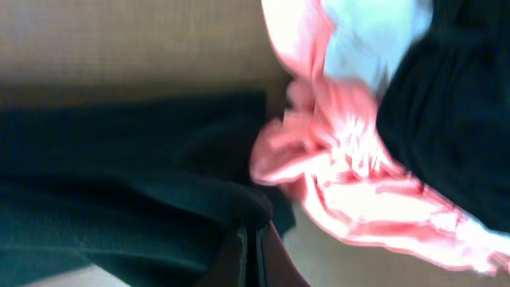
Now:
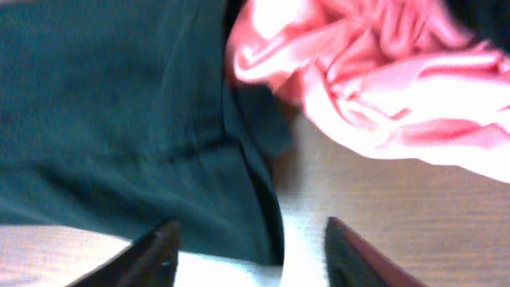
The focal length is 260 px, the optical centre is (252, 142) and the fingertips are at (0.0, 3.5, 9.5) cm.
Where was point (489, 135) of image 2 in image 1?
[424, 233]
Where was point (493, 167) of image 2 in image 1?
[430, 255]
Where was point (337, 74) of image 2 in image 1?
[324, 183]
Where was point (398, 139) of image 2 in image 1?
[365, 230]
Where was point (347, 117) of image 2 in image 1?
[330, 212]
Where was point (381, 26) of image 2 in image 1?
[351, 157]
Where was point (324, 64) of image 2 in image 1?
[315, 176]
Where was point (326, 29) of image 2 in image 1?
[316, 155]
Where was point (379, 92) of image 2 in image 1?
[351, 198]
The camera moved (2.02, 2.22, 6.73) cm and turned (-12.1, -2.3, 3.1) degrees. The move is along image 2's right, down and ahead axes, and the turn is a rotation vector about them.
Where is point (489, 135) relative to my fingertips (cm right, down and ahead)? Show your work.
In image 1: (424, 233)
Lens distortion: small
Without the rotation = (424, 233) rotated by (12.1, 2.3, -3.1) degrees = (434, 167)
Parallax in x = 434 - 489 = -55 px
Pixels from centre = 434 - 252 = 182 px
Depth = (focal length * move right - pixels from centre * move ahead) / parallax = (260 * 2.02 - 182 * 6.73) / (-55) = (525.2 - 1224.86) / (-55) = -699.66 / (-55) = 12.7 cm
Right of the camera ≈ 11.8 cm
Down from the camera ≈ -0.3 cm
From the fingertips = (right, down, depth) - fingertips = (11.8, -0.3, 12.7) - (0.0, 3.5, 9.5) = (11.8, -3.8, 3.2) cm
Between the fingers? no
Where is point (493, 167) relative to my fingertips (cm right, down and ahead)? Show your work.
In image 1: (430, 255)
Lens distortion: small
Without the rotation = (430, 255) rotated by (12.1, 2.3, -3.1) degrees = (438, 187)
Parallax in x = 438 - 493 = -55 px
Pixels from centre = 438 - 252 = 186 px
Depth = (focal length * move right - pixels from centre * move ahead) / parallax = (260 * 2.02 - 186 * 6.73) / (-55) = (525.2 - 1251.78) / (-55) = -726.58 / (-55) = 13.2 cm
Right of the camera ≈ 12.4 cm
Down from the camera ≈ 1.3 cm
From the fingertips = (right, down, depth) - fingertips = (12.4, 1.3, 13.2) - (0.0, 3.5, 9.5) = (12.4, -2.2, 3.7) cm
Between the fingers? no
